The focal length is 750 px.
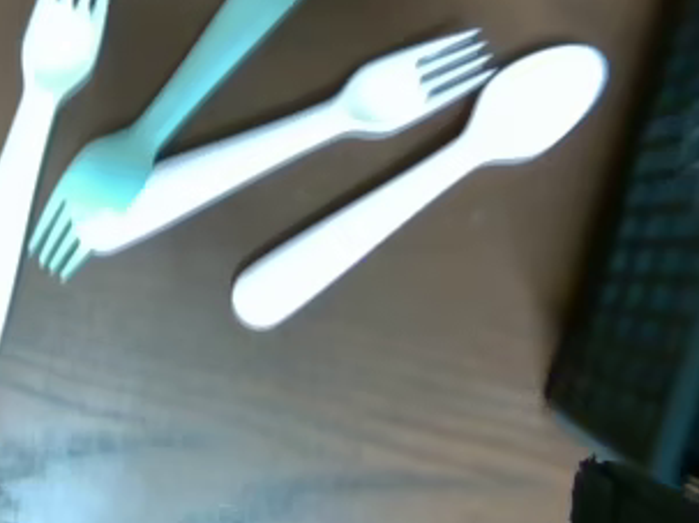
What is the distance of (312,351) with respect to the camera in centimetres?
28.1

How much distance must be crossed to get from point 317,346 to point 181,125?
0.313ft

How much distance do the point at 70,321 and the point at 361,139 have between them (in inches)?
4.95

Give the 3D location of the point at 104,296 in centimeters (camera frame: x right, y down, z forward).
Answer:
(-8.8, 1.3, 26.0)

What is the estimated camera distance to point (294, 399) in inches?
11.00

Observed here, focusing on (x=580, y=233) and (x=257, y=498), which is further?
(x=580, y=233)

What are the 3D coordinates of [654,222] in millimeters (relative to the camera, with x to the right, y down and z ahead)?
(101, -14, 272)

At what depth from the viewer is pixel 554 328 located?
30.4 cm

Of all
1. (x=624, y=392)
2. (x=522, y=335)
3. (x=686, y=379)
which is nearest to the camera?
(x=686, y=379)

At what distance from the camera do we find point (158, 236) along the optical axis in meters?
0.264

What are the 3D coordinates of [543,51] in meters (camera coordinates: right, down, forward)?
(0.071, -0.079, 0.292)

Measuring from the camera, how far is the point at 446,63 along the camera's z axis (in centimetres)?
28.7

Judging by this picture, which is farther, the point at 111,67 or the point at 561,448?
the point at 561,448

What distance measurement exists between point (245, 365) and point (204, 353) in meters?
0.016

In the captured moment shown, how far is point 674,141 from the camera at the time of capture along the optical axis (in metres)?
0.276

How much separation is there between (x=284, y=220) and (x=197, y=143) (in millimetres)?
43

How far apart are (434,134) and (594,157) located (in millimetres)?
64

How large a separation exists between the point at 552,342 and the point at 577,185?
0.200ft

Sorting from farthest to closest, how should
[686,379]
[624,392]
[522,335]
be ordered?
[522,335] → [624,392] → [686,379]

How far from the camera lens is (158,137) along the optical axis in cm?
26.0

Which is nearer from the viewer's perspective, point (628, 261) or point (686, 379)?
point (686, 379)

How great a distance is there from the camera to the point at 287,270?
272 millimetres

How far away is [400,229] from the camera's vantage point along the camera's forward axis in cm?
28.7
